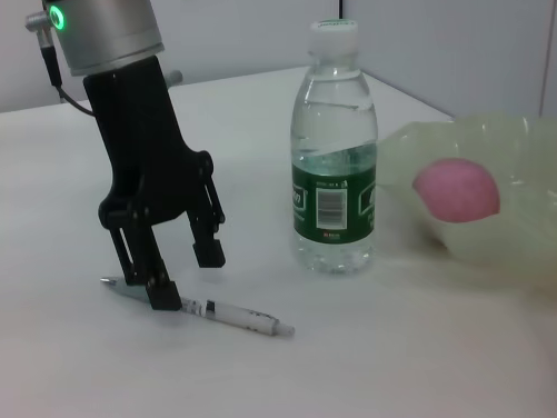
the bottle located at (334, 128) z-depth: 444 mm
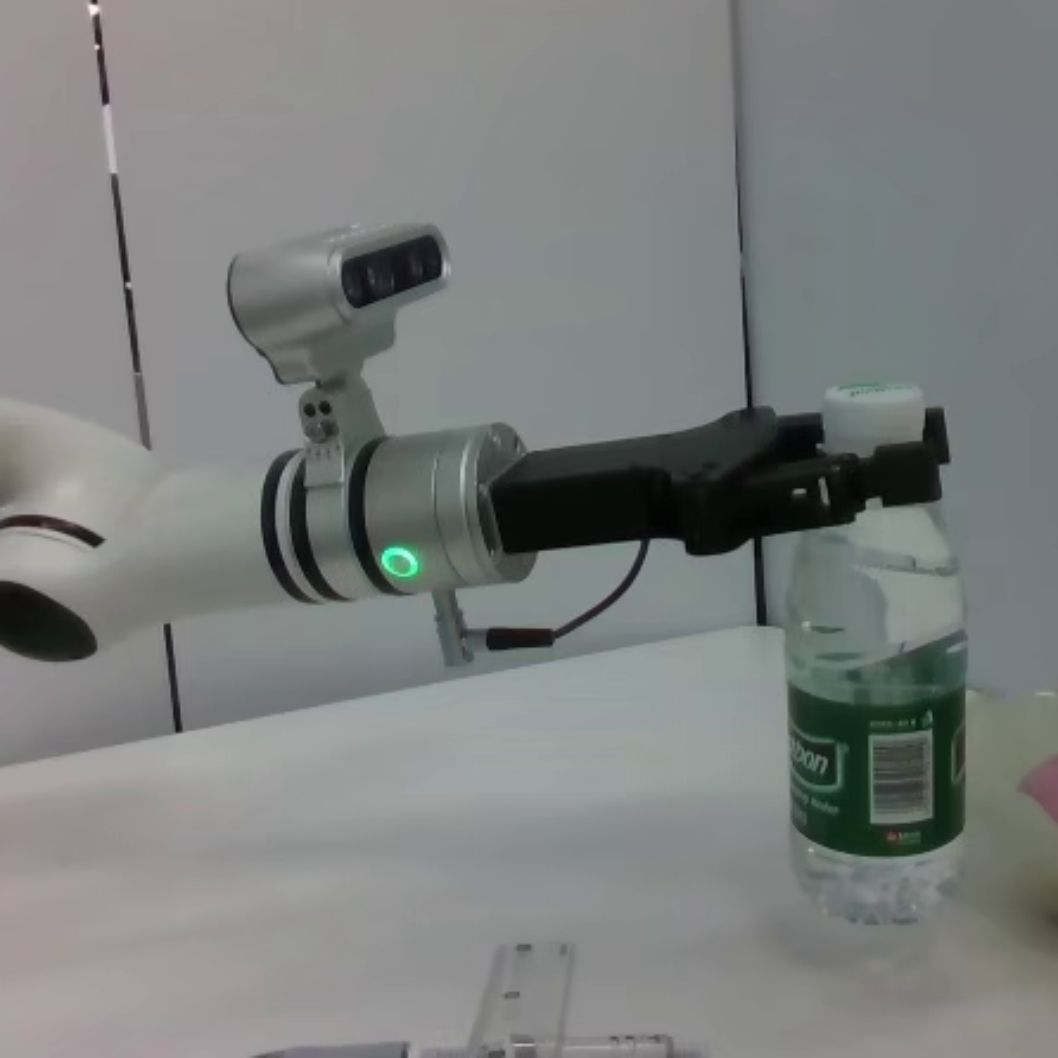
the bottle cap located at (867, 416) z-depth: 470 mm
